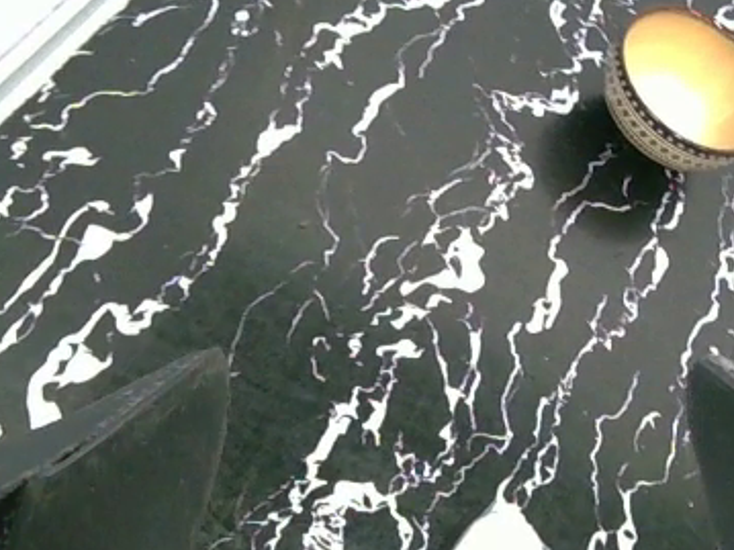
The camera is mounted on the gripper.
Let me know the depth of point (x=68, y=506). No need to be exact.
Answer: approx. 9 cm
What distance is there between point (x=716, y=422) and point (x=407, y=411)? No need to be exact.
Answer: approx. 28 cm
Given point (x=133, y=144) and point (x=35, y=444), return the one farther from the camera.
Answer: point (x=133, y=144)
